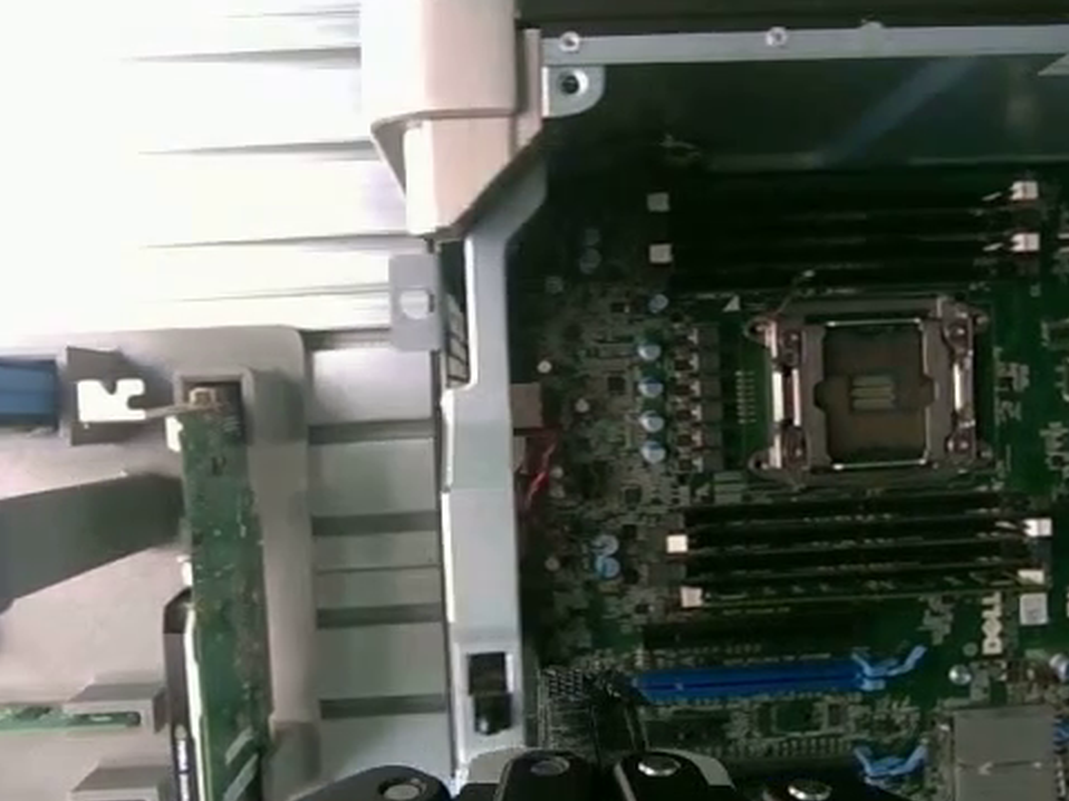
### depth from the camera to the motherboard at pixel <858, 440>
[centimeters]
Somewhere near 36.2 cm.

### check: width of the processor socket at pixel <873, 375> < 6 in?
yes

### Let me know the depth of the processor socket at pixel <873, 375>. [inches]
About 14.2 in.

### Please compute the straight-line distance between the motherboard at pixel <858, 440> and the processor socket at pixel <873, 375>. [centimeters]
Looks like 2.7 cm.

